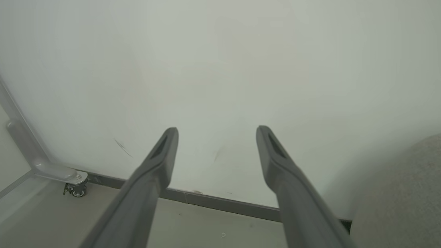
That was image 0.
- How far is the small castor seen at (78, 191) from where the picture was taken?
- 0.564 m, roughly.
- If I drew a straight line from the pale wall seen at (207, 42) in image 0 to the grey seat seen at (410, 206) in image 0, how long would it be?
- Just about 0.327 m.
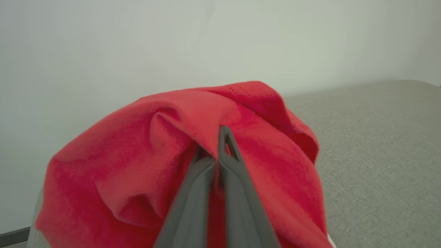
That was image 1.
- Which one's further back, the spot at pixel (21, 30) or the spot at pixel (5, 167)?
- It would be the spot at pixel (5, 167).
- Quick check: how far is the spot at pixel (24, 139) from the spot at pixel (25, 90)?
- Around 0.099 m, point to point.
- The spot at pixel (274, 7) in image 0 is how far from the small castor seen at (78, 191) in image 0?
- roughly 0.686 m
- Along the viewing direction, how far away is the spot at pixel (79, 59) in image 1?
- The camera is 0.295 m from the spot at pixel (79, 59) in image 1.
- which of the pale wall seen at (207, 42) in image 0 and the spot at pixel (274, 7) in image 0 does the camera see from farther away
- That's the pale wall seen at (207, 42) in image 0.
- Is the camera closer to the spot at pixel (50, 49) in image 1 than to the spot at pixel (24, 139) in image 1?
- Yes
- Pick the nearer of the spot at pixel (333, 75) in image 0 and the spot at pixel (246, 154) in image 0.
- That's the spot at pixel (333, 75) in image 0.
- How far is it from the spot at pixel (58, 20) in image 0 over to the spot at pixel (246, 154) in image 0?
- Just about 0.452 m.
